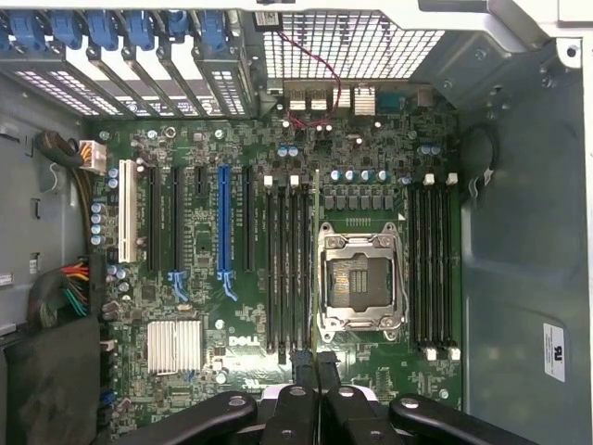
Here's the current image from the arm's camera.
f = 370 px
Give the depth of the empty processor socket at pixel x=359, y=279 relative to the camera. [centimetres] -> 31.8 centimetres
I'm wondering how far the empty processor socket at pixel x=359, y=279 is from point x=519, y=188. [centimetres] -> 14.1 centimetres
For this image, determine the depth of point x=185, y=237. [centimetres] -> 31.9 centimetres
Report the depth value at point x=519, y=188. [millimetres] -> 244 millimetres
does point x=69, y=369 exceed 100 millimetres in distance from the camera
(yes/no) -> yes
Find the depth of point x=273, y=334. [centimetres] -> 31.5 centimetres
